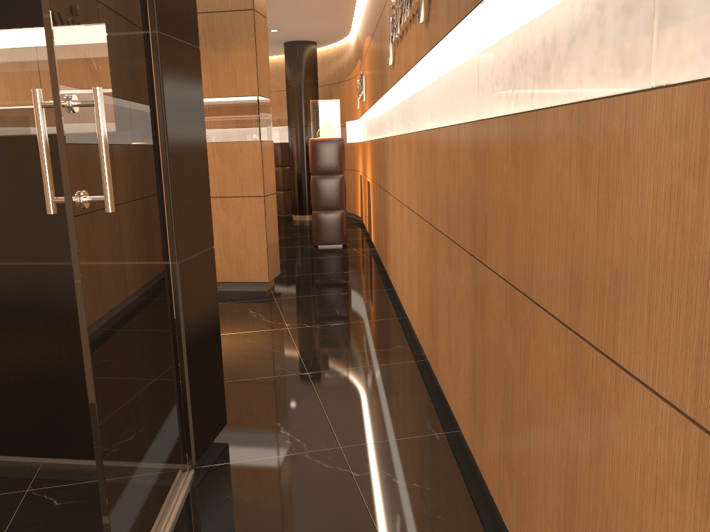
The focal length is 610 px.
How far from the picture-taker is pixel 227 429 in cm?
306

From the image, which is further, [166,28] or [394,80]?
[394,80]

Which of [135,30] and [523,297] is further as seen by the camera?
[135,30]

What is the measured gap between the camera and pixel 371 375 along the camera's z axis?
374cm

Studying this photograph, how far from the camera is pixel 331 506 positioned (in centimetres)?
238

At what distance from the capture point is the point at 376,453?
9.14 ft

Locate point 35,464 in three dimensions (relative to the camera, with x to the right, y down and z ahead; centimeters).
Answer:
(-144, 90, 277)

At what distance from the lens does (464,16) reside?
240cm

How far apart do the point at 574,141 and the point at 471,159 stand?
1.01 metres

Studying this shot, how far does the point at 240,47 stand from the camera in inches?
219

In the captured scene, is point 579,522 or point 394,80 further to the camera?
point 394,80

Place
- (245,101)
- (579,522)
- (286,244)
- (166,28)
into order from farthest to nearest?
(286,244)
(245,101)
(166,28)
(579,522)

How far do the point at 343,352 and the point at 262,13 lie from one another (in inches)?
135

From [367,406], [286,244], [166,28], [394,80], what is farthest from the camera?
[286,244]

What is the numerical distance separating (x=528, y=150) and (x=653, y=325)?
0.75 m

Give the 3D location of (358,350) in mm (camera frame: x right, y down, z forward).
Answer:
(26, 579, 4194)

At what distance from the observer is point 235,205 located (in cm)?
586

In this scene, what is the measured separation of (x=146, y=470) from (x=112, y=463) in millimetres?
327

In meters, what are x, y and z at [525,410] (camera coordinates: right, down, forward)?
(0.50, 0.42, 1.79)

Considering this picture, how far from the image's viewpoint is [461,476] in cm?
257

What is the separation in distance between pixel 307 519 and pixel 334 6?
7.81 m

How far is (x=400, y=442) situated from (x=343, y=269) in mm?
4193

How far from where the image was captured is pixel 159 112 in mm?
2342
